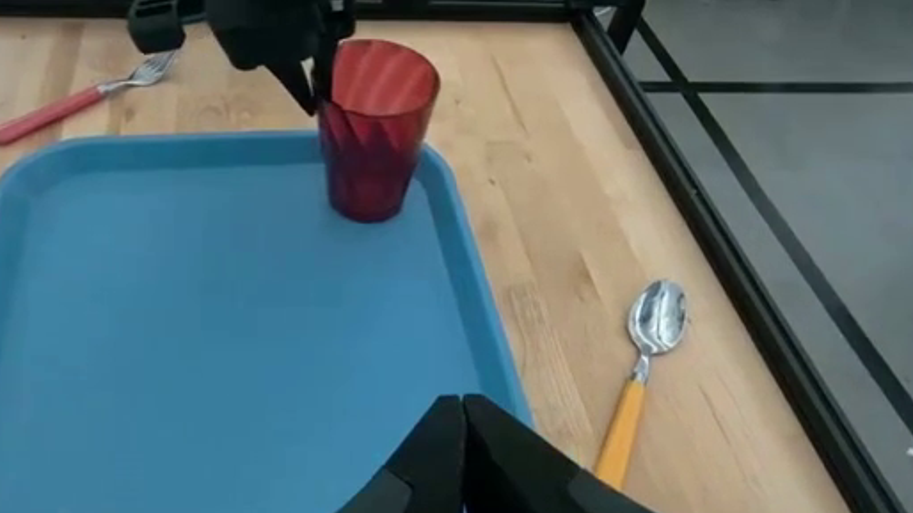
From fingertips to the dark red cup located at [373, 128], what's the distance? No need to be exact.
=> 12 in
